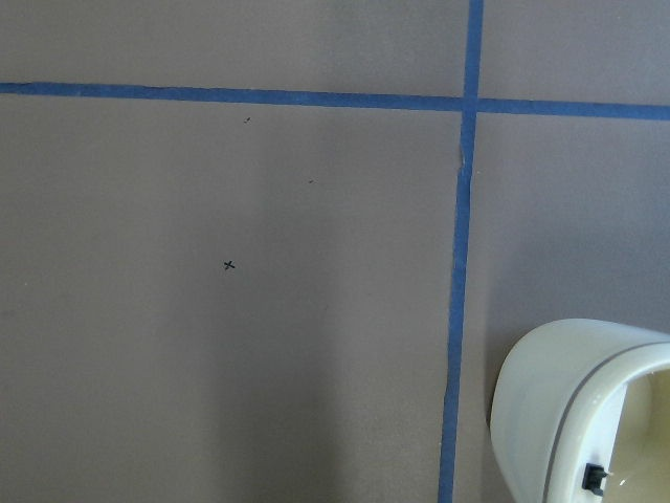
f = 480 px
Taking 10 centimetres as the threshold, is pixel (x=218, y=422) beyond it from the camera? Yes or no? -> yes
depth from camera for pixel (x=276, y=78) -> Looks like 35.5 centimetres.
Give me the depth of pixel (x=430, y=176). -> Maybe 34.8 centimetres.
